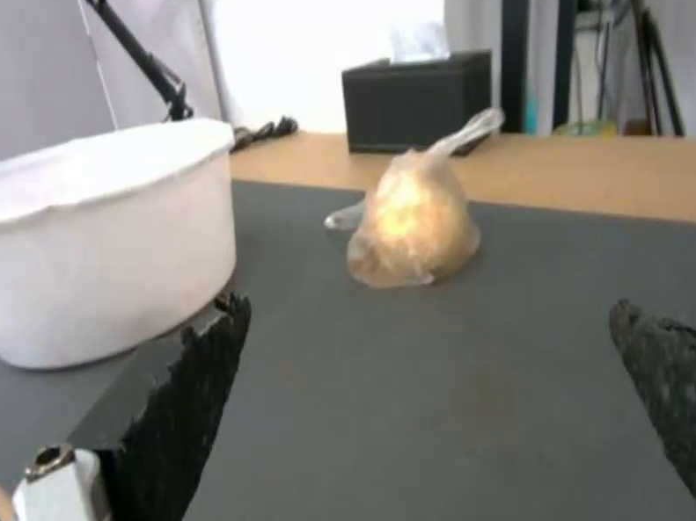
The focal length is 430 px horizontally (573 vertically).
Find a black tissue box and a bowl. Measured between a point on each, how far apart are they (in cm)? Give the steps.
Black tissue box: at (417, 101), depth ≈ 61.5 cm
Bowl: at (100, 233), depth ≈ 27.2 cm
Gap in the image plane ≈ 29.3 cm
Depth gap = 61.5 - 27.2 = 34.3 cm
Total distance = sqrt(gap in the image plane^2 + depth gap^2) = sqrt(29.3^2 + 34.3^2) = 45.1 cm
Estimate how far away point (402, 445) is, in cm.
24.1
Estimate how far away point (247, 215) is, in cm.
53.5
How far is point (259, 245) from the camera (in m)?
0.462
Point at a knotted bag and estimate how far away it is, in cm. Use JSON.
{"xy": [414, 220], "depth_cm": 34.1}
